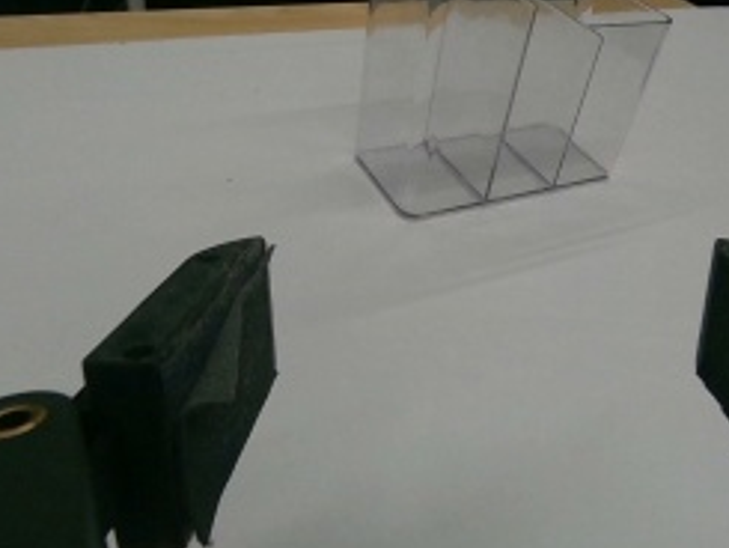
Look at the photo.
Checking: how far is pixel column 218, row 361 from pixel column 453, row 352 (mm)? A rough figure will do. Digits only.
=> 162
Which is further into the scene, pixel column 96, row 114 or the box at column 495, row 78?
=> pixel column 96, row 114
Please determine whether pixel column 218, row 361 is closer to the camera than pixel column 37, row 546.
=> no
